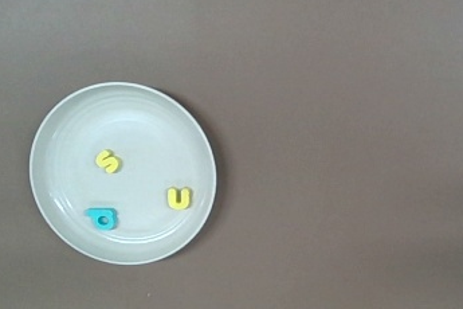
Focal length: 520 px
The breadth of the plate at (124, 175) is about 19.7cm.
